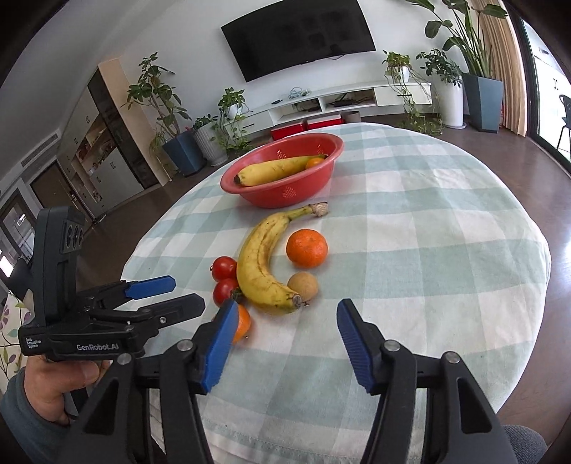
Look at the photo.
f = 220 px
Query: Quick sanity check: point (407, 266) more than 0.09 meters out from the camera? Reply YES or NO.
Result: YES
Query: Quick sanity check: point (158, 200) more than 1 meter out from the camera? Reply YES or NO.
Result: YES
Query: Quick sanity check: point (394, 234) more than 0.4 meters out from the camera? Reply YES or NO.
Result: NO
Query: Quick sanity check: point (418, 241) more than 0.27 meters out from the camera? Reply YES or NO.
Result: NO
Query: Quick sanity check: point (122, 175) more than 2 meters out from the camera? Reply YES or NO.
Result: YES
Query: Quick sanity check: point (169, 144) more than 3 meters out from the camera? Reply YES or NO.
Result: NO
Query: Checking: how far is point (129, 290) from my camera right now? Answer in a sentence.
Result: From where the picture was taken, point (129, 290) is about 0.182 meters away.
